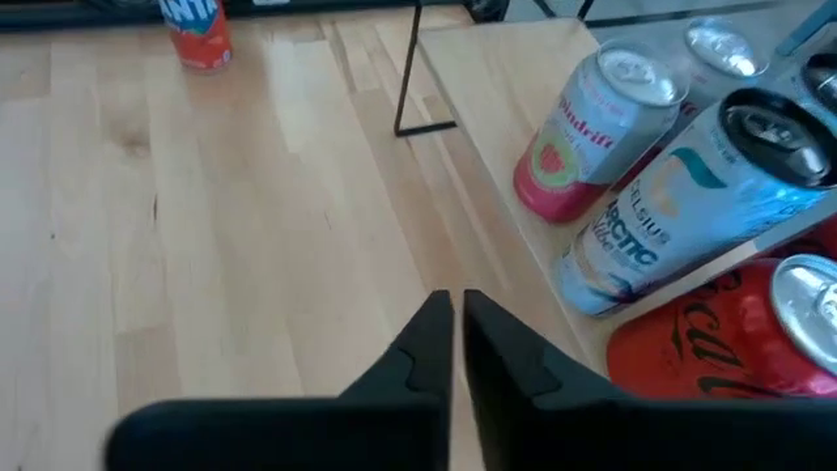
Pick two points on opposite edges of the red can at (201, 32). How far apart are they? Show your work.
True size ≈ 6.3 cm
Opposite edges: (171, 39), (225, 27)
Size in pixels = √((225 - 171)² + (39 - 27)²) = 55 px
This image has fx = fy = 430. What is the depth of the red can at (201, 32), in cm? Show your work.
Depth = focal length × true size / size in pixels = 430 × 6.3 / 55 = 49.3 cm
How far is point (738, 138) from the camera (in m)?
0.171
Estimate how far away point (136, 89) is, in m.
0.500
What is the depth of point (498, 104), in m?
0.383
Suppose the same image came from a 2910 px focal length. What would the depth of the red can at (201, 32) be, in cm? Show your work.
Depth = focal length × true size / size in pixels = 2910 × 6.3 / 55 = 333.3 cm
